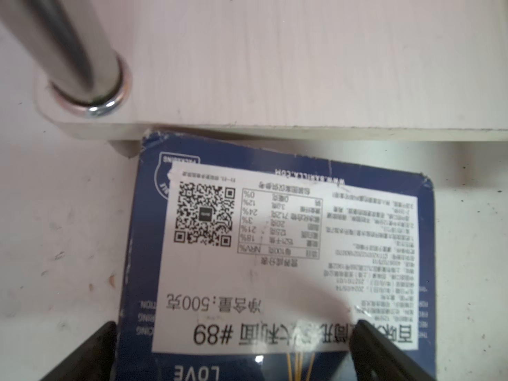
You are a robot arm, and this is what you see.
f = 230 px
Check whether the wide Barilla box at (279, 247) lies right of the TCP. Yes.
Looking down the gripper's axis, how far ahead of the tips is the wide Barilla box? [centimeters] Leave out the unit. 1.4
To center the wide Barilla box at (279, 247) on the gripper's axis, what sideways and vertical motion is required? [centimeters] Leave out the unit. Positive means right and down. (1.8, -3.1)
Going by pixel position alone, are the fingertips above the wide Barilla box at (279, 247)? No.
